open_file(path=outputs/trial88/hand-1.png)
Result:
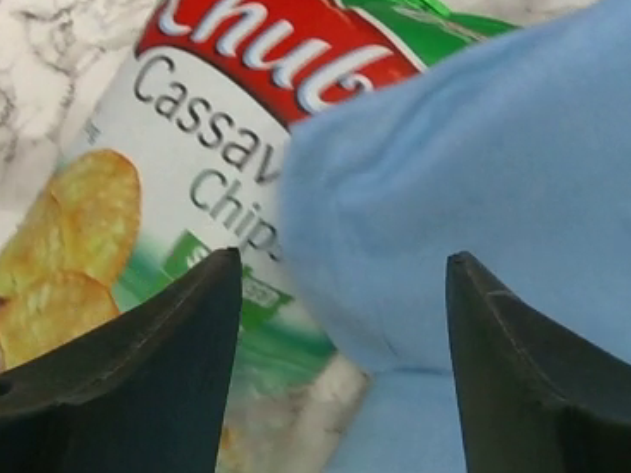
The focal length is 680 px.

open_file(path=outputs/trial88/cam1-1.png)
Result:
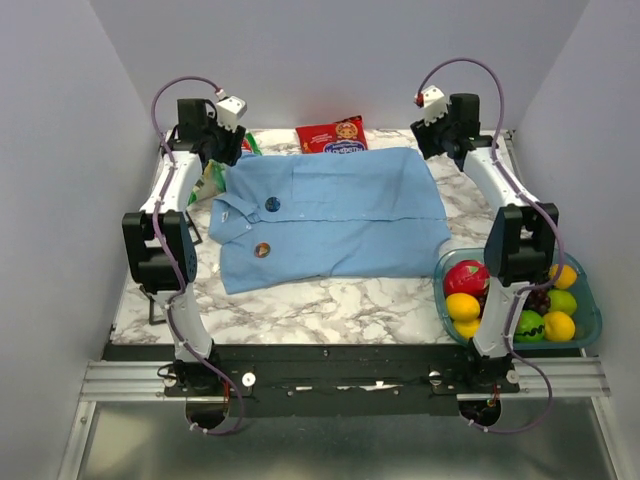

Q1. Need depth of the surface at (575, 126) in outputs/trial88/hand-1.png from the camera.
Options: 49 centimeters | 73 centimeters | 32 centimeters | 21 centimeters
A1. 21 centimeters

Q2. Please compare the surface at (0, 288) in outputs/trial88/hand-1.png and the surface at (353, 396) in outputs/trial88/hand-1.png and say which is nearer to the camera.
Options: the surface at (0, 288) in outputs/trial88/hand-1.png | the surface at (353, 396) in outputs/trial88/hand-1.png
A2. the surface at (0, 288) in outputs/trial88/hand-1.png

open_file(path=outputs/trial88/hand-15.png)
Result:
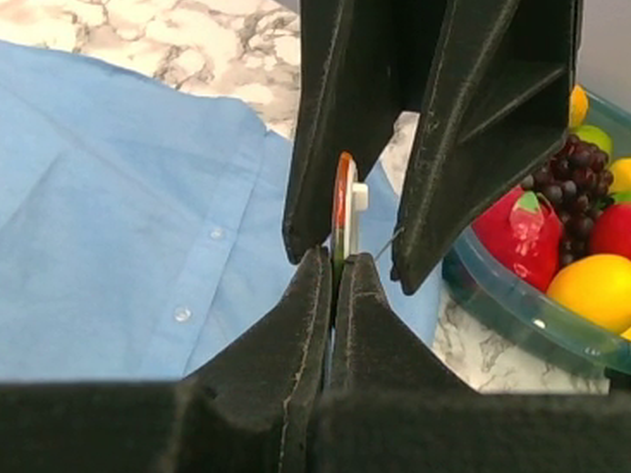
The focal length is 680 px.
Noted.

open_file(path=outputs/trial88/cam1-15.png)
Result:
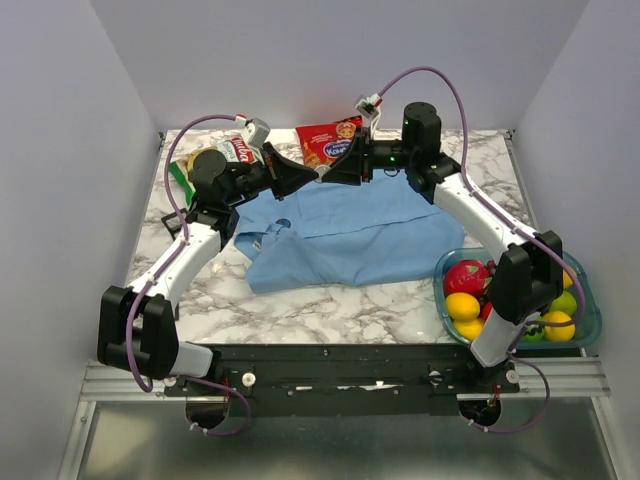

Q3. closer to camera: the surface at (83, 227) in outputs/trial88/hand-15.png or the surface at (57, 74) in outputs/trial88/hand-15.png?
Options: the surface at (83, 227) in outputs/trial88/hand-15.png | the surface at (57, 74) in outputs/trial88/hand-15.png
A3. the surface at (83, 227) in outputs/trial88/hand-15.png

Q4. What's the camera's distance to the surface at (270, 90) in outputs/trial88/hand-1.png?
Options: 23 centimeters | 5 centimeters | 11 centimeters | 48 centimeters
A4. 23 centimeters

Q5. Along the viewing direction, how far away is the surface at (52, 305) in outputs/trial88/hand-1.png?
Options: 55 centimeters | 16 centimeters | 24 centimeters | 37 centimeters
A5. 24 centimeters

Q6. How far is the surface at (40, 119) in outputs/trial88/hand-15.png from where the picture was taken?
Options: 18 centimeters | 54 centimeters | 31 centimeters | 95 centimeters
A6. 54 centimeters

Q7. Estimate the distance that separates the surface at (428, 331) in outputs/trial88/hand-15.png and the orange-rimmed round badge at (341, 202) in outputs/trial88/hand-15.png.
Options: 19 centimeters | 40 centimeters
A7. 40 centimeters

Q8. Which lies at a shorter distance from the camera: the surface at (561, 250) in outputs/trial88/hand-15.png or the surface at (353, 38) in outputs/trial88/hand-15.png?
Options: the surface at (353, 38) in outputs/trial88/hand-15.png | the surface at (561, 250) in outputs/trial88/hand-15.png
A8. the surface at (353, 38) in outputs/trial88/hand-15.png

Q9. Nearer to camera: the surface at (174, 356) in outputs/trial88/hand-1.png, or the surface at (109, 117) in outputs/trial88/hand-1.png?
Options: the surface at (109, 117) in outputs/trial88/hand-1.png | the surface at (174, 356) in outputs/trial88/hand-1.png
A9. the surface at (174, 356) in outputs/trial88/hand-1.png

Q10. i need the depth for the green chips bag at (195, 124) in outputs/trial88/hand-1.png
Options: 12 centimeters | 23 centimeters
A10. 23 centimeters

